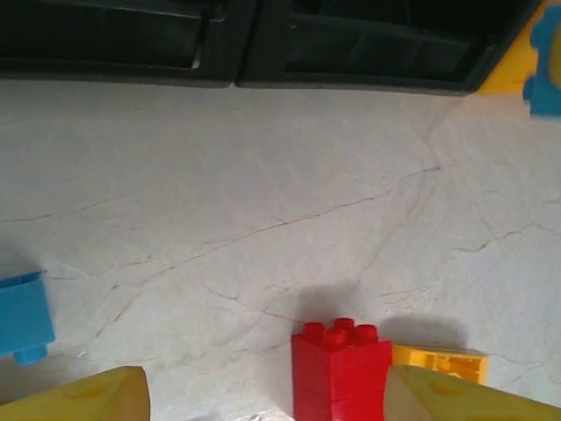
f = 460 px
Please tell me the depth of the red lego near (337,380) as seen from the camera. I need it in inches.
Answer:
7.0 inches
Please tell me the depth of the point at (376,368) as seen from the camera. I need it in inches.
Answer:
7.4 inches
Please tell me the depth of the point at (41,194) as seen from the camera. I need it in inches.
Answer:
6.3 inches
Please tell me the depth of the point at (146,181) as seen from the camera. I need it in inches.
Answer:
7.0 inches
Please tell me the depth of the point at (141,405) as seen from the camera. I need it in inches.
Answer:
3.4 inches
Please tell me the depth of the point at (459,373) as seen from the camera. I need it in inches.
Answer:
8.8 inches
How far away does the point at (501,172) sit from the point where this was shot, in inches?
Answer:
10.7 inches
